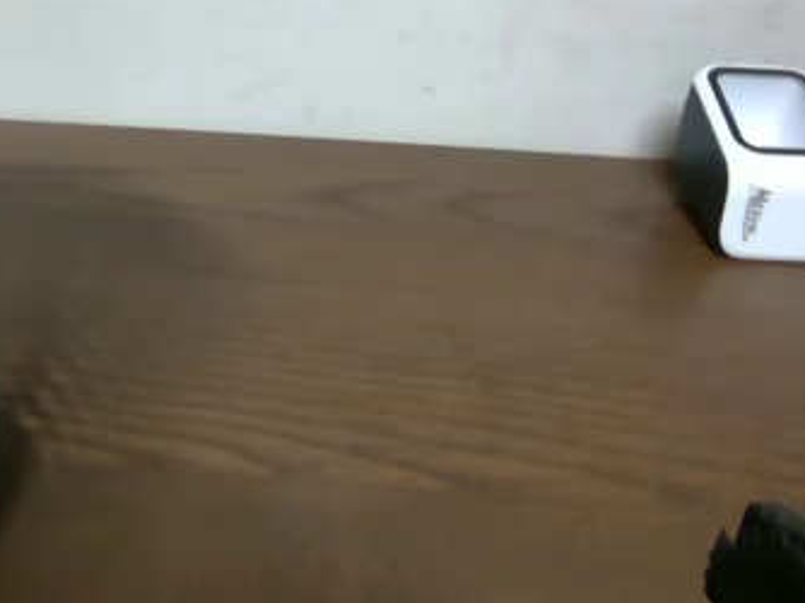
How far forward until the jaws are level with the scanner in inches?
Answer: 14.2 inches.
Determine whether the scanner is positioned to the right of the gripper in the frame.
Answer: Yes.
